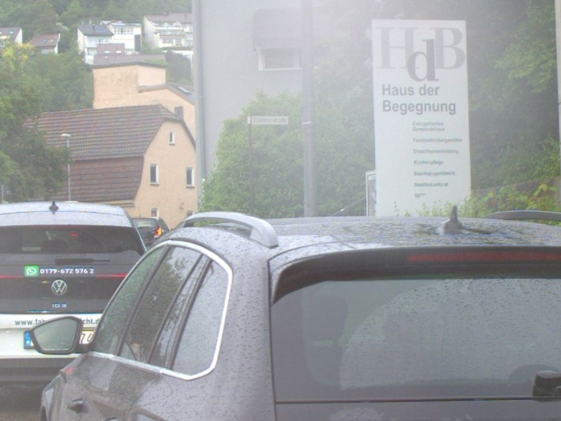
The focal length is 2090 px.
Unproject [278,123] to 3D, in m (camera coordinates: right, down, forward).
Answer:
(-0.03, -1.51, 36.82)

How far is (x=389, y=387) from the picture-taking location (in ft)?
14.5

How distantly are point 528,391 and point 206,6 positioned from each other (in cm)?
4151

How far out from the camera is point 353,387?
4.50 meters

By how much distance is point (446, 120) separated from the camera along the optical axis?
28.1 m

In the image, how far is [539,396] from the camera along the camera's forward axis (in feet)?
14.8

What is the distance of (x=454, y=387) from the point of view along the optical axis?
4.49 m

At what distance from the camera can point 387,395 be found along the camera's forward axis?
4.49 meters

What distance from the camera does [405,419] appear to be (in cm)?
443

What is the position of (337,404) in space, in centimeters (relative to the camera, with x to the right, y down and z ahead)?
(13, 42, 457)

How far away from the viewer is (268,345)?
15.0ft

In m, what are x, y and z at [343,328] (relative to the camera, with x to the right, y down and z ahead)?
(0.14, 0.26, 4.59)

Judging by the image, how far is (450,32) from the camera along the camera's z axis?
2816cm
